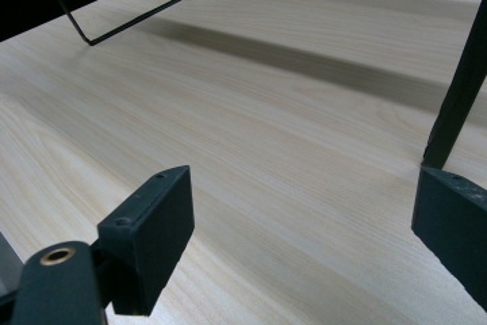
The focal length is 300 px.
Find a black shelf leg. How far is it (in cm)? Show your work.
Location: (466, 81)
Edge pixels: (454, 75), (480, 87)
Span in the image = √((480 - 454)² + (87 - 75)²) = 29 px
True span ≈ 1.8 cm
Depth = focal length × true span / span in the image = 300 × 1.8 / 29 = 18.6 cm
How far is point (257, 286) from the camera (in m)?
0.212
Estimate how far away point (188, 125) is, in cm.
34.9
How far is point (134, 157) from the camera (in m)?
0.321
